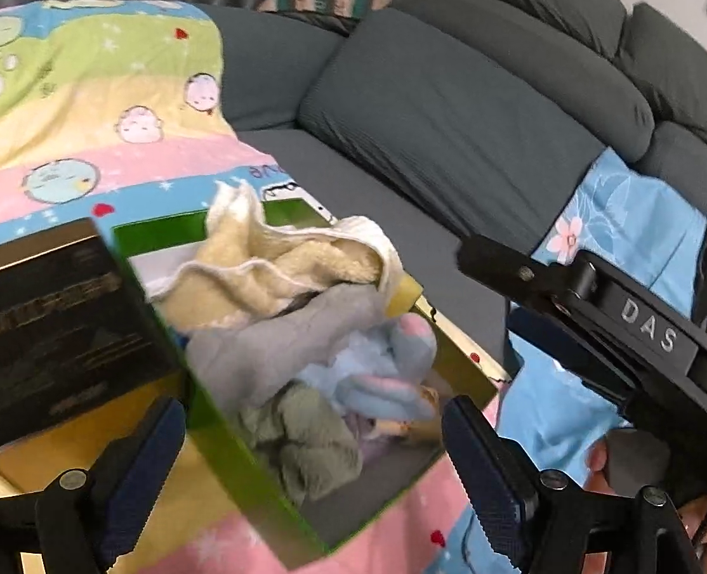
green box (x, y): x=256, y=470
